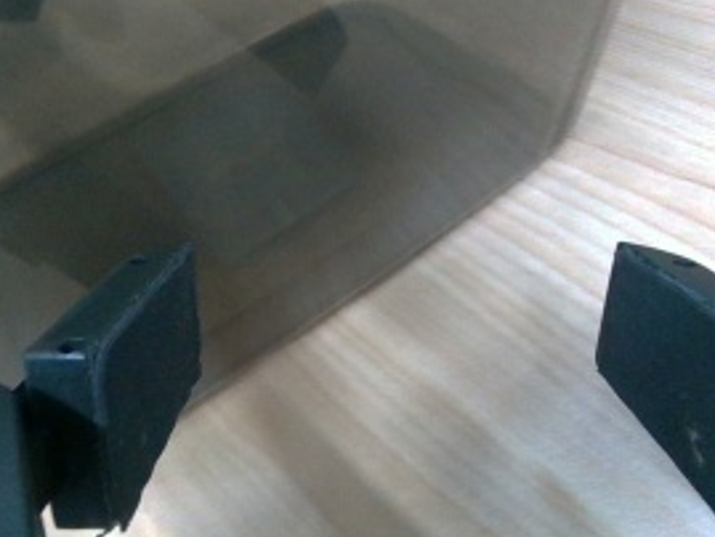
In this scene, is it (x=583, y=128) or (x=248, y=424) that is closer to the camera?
(x=248, y=424)

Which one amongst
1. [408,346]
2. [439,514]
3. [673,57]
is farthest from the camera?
[673,57]

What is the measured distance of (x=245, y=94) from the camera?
107 millimetres

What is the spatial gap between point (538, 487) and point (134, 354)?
0.092 m

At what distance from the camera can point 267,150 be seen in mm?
117

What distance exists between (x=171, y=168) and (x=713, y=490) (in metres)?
0.091

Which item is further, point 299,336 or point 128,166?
point 299,336

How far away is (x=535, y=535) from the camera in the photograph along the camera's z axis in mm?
120

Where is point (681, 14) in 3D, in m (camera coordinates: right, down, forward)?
(0.119, -0.094, 0.212)

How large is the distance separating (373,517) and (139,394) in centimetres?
7.1

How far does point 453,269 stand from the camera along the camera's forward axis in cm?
15.9

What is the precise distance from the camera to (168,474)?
136mm

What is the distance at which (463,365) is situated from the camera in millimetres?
143

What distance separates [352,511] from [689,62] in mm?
181

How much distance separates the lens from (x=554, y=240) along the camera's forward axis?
0.161 m

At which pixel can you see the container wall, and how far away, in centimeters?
(179,94), 9.9 centimeters

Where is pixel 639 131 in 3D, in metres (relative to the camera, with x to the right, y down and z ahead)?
(0.088, -0.043, 0.180)

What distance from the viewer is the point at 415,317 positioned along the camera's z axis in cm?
15.2
